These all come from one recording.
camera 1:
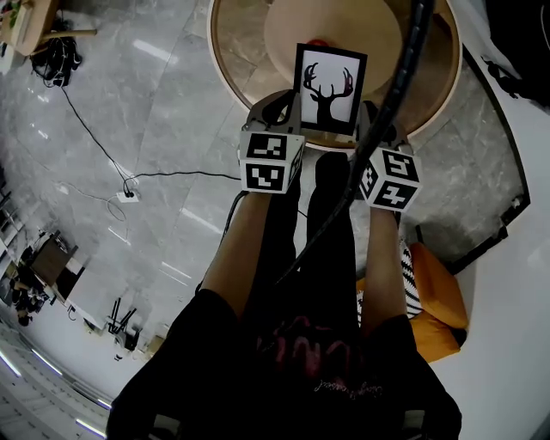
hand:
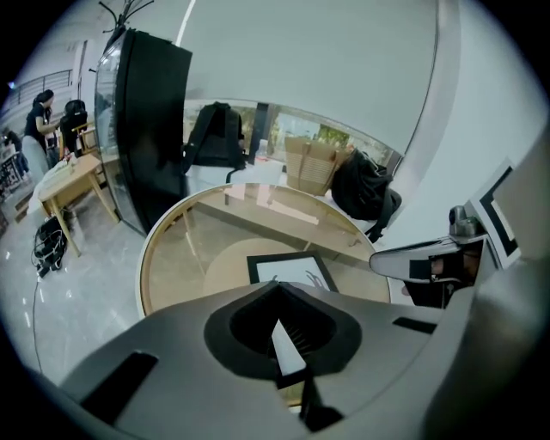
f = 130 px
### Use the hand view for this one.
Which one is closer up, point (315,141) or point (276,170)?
The nearer one is point (315,141).

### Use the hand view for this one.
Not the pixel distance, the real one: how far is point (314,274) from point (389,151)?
The distance is about 0.972 meters.

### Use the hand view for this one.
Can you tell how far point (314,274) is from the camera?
It's 0.227 meters away.

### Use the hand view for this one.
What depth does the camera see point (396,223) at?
I'd say 0.622 meters.

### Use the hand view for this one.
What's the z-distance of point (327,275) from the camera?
The camera is 0.230 meters from point (327,275).

